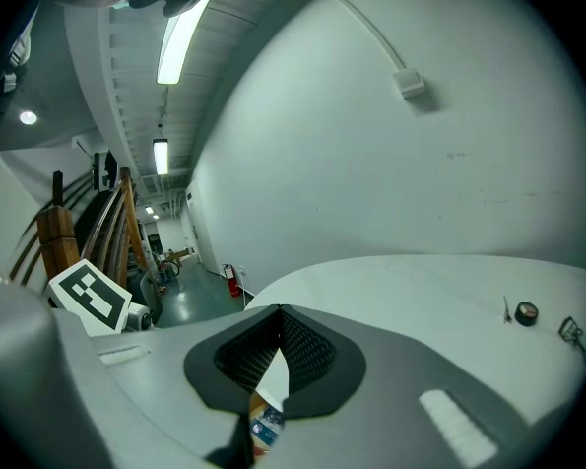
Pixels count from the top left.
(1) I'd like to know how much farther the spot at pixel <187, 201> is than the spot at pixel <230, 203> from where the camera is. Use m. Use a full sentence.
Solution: The spot at pixel <187, 201> is farther from the camera than the spot at pixel <230, 203> by 1.569 m.
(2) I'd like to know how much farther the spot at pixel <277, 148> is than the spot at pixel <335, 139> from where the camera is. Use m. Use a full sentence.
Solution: The spot at pixel <277, 148> is farther from the camera than the spot at pixel <335, 139> by 0.238 m.
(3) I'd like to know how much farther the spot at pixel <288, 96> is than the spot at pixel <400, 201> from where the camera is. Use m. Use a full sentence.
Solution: The spot at pixel <288, 96> is farther from the camera than the spot at pixel <400, 201> by 0.168 m.
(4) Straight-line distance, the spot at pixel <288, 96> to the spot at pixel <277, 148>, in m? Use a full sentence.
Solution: The distance from the spot at pixel <288, 96> to the spot at pixel <277, 148> is 0.298 m.
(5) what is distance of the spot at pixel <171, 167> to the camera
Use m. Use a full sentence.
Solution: The scene depth at the spot at pixel <171, 167> is 2.368 m.
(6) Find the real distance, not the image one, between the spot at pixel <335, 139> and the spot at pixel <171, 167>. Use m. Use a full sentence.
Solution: A string stretched from the spot at pixel <335, 139> to the spot at pixel <171, 167> would measure 3.371 m.
